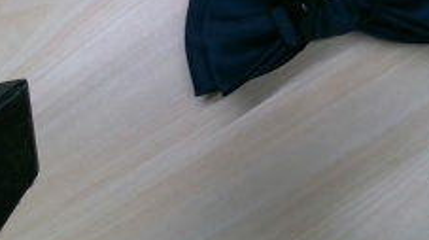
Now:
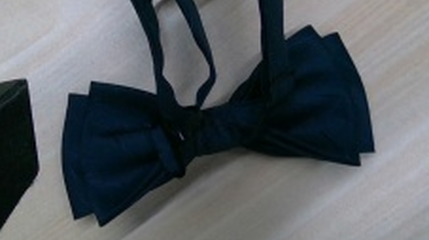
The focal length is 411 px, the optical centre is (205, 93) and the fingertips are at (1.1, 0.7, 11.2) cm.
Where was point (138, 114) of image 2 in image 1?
[258, 0]
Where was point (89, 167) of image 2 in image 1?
[212, 46]
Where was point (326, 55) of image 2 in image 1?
out of view
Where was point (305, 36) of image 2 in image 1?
out of view
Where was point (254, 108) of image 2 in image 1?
out of view
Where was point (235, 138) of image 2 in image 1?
[354, 19]
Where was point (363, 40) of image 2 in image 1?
out of view
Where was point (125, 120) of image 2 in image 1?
[245, 6]
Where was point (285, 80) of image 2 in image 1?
out of view
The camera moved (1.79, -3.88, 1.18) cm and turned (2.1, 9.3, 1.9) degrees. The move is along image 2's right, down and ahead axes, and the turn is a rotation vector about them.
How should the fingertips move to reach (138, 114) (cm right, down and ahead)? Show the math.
Same point in image 1: (258, 0)
Lens distortion: small
Corrected for the turn = (258, 0) rotated by (-2.1, -9.3, -1.9) degrees = (188, 16)
Shift in y = 16 - 114 = -98 px
Pixels from centre = 16 - 93 = -77 px
Depth = (focal length * move down - pixels from centre * move ahead) / shift = (411 * (-3.88) - (-77) * 1.18) / (-98) = (-1594.68 - (-90.86)) / (-98) = -1503.82 / (-98) = 15.3 cm
Right of the camera = (x - centre x) * depth / focal length = (138 - 205) * 15.3 / 411 = -2.5 cm
Down from the camera = (y - centre y) * depth / focal length = (114 - 93) * 15.3 / 411 = 0.8 cm
Offset = (right, down, depth) - fingertips = (-2.5, 0.8, 15.3) - (1.1, 0.7, 11.2) = (-3.6, 0.1, 4.1) cm
Is that point where the fingertips would close? no
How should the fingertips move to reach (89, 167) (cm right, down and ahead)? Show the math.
Same point in image 1: (212, 46)
Lens distortion: small
Corrected for the turn = (212, 46) rotated by (-2.1, -9.3, -1.9) degrees = (144, 62)
Shift in y = 62 - 167 = -105 px
Pixels from centre = 62 - 93 = -31 px
Depth = (focal length * move down - pixels from centre * move ahead) / shift = (411 * (-3.88) - (-31) * 1.18) / (-105) = (-1594.68 - (-36.58)) / (-105) = -1558.1 / (-105) = 14.8 cm
Right of the camera = (x - centre x) * depth / focal length = (89 - 205) * 14.8 / 411 = -4.2 cm
Down from the camera = (y - centre y) * depth / focal length = (167 - 93) * 14.8 / 411 = 2.7 cm
Offset = (right, down, depth) - fingertips = (-4.2, 2.7, 14.8) - (1.1, 0.7, 11.2) = (-5.3, 2.0, 3.6) cm
Is that point where the fingertips would close? no
